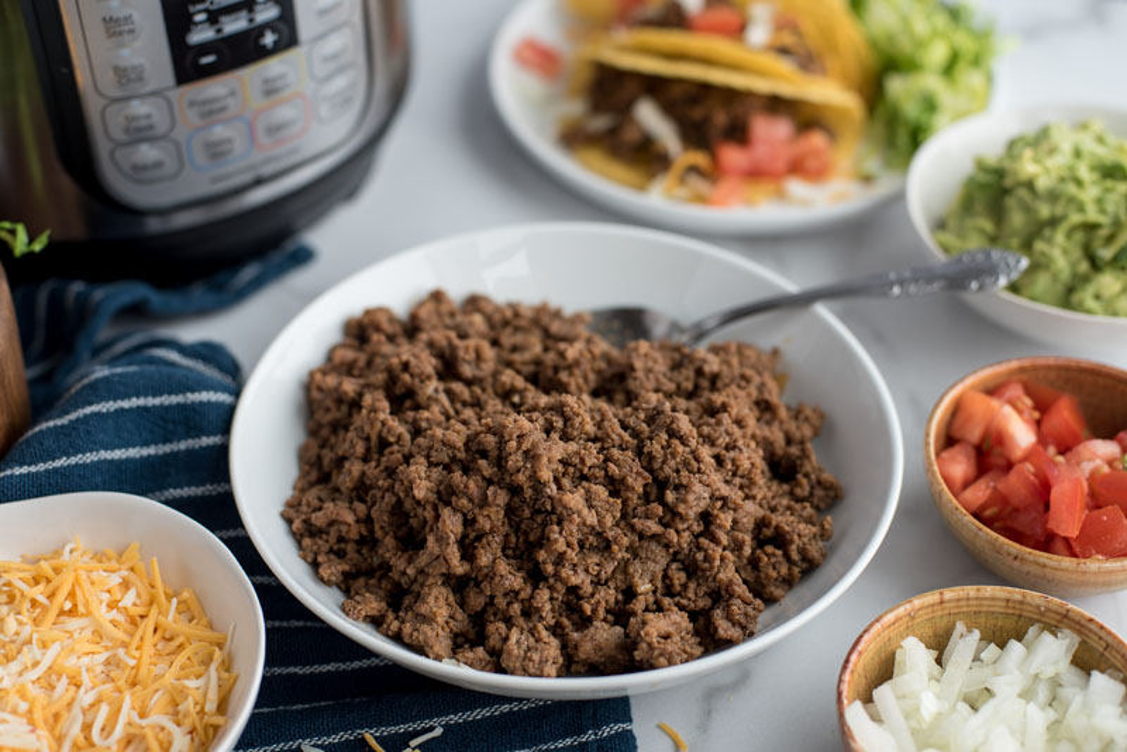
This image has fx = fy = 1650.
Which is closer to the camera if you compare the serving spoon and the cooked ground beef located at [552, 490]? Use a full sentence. Of the two, the serving spoon and the cooked ground beef located at [552, 490], the one nearest the camera is the cooked ground beef.
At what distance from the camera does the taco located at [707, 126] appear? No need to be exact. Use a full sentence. The taco located at [707, 126] is at a depth of 75 cm.
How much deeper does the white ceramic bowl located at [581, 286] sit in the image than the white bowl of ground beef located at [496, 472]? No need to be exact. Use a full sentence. How much farther the white ceramic bowl located at [581, 286] is than the white bowl of ground beef located at [496, 472] from the camera: 12 cm.
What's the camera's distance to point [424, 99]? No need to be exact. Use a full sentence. Point [424, 99] is at a depth of 80 cm.
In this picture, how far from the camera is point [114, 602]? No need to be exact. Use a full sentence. From the look of it, point [114, 602] is 52 cm from the camera.
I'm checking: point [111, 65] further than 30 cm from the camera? Yes
